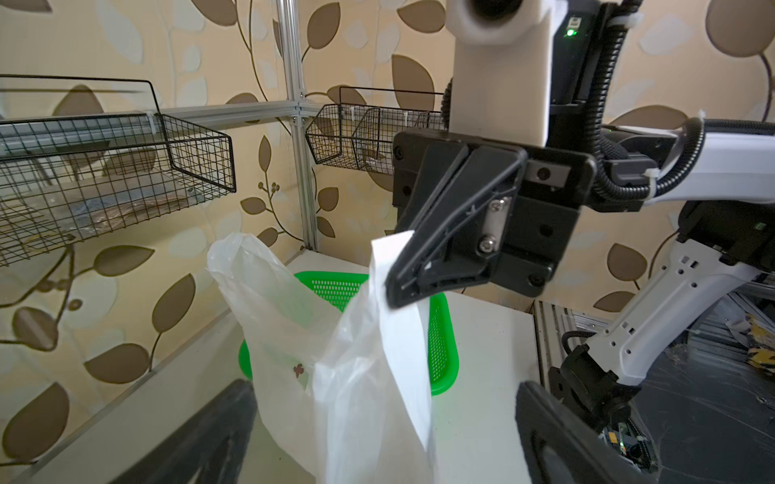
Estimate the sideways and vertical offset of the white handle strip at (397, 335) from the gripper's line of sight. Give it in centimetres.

0.4 cm to the right and 0.8 cm up

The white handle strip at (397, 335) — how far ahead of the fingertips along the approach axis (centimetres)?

1.8 cm

